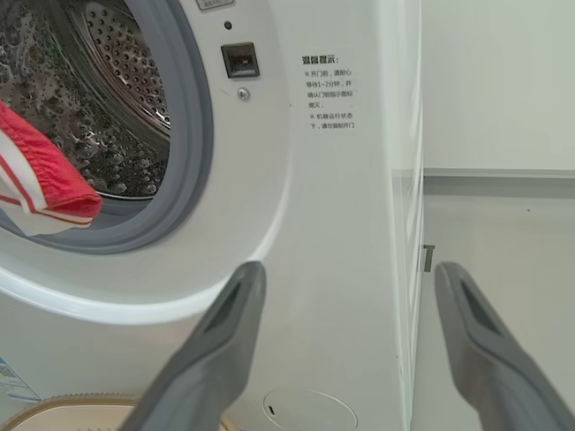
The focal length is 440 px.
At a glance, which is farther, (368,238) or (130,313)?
(130,313)

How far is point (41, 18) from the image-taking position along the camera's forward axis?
0.690 metres

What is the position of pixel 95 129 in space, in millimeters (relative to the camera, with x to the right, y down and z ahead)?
(-293, -131, 723)

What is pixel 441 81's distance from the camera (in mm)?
820

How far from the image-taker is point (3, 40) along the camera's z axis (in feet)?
2.019

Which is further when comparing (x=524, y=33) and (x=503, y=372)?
(x=524, y=33)

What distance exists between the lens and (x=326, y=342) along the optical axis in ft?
1.293

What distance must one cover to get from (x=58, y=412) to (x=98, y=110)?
1.502 feet

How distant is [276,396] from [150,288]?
0.581 feet

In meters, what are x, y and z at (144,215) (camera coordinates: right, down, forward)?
(-0.120, 0.000, 0.387)

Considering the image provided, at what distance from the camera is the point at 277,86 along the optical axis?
0.967 ft

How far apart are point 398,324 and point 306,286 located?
0.287 feet

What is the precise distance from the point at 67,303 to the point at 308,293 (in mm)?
275

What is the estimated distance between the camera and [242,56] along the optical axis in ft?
0.961

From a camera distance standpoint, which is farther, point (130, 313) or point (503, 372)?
point (130, 313)

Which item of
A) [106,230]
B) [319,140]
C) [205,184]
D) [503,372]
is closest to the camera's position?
[503,372]

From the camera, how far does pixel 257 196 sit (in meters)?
0.347

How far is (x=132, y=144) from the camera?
2.382 feet

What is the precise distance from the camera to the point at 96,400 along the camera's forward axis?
479 millimetres

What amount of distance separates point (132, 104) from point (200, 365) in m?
0.734

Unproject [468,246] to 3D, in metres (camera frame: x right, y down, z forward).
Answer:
(0.351, 0.058, 0.813)

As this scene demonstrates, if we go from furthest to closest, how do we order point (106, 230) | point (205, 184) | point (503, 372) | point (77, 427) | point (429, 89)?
point (429, 89), point (77, 427), point (106, 230), point (205, 184), point (503, 372)

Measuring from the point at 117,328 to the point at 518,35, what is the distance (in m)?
0.756
